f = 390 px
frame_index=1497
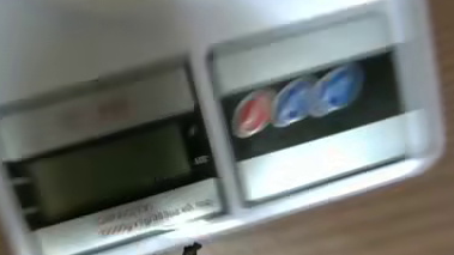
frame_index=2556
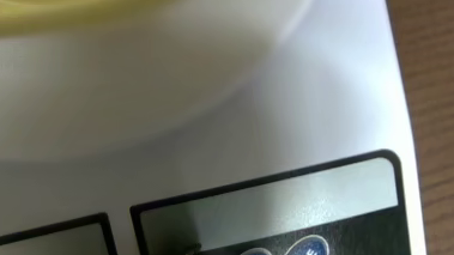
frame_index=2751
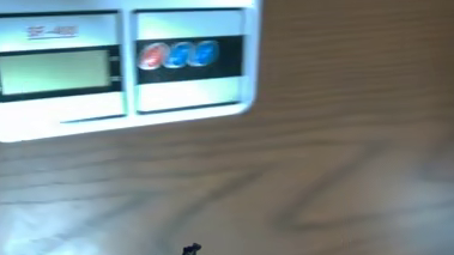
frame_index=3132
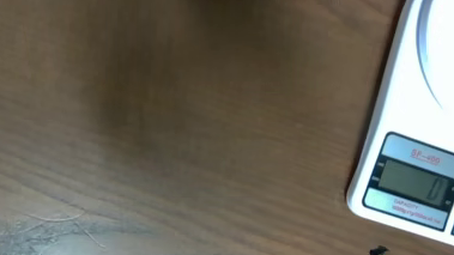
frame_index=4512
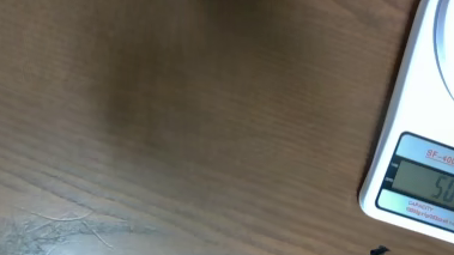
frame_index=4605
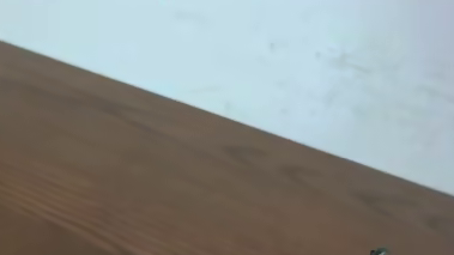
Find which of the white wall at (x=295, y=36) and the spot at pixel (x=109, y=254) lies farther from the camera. The white wall at (x=295, y=36)
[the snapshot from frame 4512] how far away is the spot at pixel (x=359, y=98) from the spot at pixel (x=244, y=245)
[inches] 5.2 inches
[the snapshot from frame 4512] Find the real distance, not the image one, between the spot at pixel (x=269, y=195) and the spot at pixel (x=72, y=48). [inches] 6.5 inches
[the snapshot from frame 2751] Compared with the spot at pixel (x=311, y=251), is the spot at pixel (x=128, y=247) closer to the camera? Yes
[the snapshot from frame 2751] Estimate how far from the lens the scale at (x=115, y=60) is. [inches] 7.7 inches
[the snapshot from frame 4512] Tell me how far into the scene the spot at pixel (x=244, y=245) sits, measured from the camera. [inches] 10.5 inches
